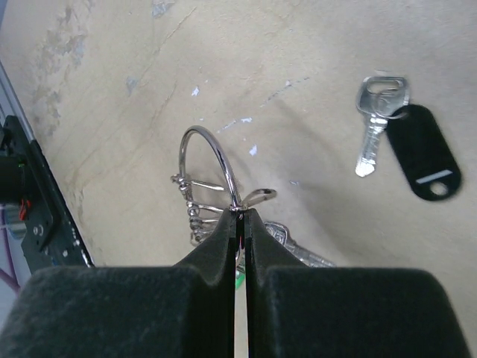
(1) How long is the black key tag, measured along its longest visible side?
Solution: 4.8 centimeters
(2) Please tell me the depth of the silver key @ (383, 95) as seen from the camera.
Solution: 15.2 centimeters
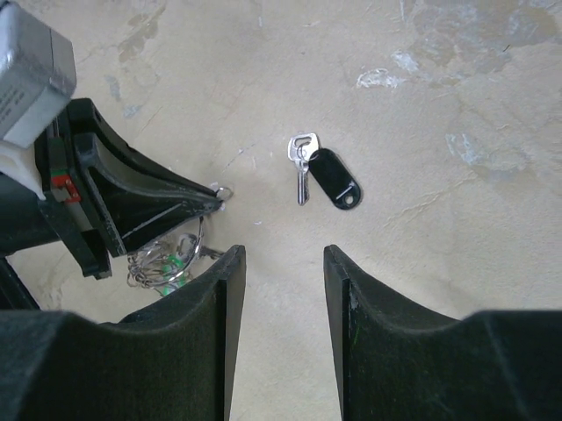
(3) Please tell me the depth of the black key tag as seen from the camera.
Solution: 24.4 centimeters
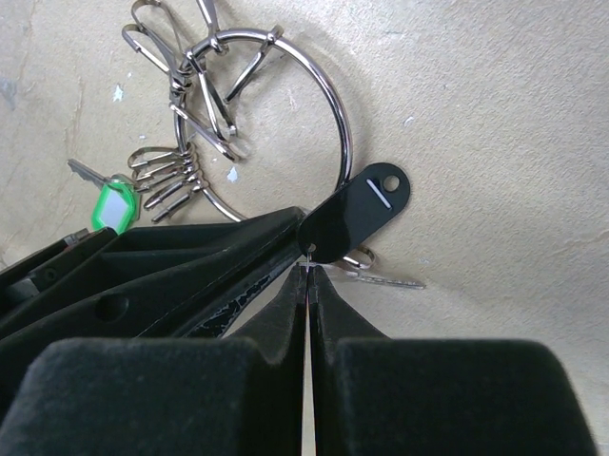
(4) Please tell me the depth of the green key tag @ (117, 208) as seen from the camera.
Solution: 20.7 centimeters
